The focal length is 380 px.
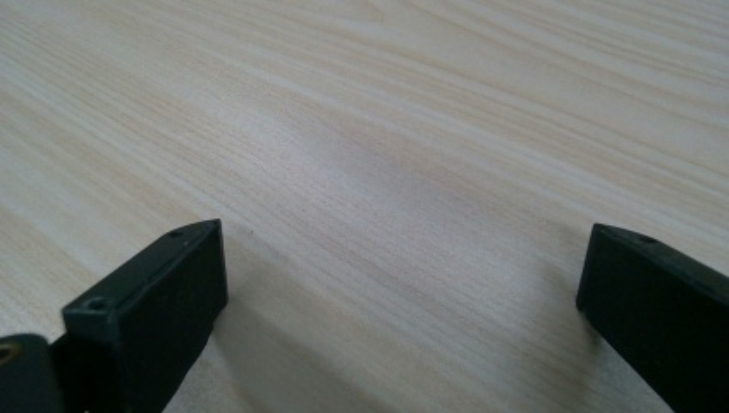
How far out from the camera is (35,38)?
144 millimetres

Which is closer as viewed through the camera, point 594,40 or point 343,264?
point 343,264

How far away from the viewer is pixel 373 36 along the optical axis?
145 millimetres

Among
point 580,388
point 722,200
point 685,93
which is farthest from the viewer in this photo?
point 685,93

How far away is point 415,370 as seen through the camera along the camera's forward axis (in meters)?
0.09

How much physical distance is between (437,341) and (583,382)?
36 millimetres

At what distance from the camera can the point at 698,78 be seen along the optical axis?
134 millimetres

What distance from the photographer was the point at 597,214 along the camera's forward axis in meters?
0.11

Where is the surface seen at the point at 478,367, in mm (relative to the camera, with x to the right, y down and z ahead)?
(28, 40, 91)

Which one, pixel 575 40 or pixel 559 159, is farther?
pixel 575 40

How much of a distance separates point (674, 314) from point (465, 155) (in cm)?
7.0

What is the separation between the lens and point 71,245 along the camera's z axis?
0.10 metres

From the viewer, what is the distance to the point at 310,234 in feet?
0.35

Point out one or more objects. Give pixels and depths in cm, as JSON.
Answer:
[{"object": "table", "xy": [387, 129], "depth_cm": 12.5}]

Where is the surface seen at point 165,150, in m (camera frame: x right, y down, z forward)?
(-0.064, -0.018, 0.120)

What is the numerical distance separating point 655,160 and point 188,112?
6.08 inches

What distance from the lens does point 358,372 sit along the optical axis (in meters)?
0.09

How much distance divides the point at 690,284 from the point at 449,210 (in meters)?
0.06
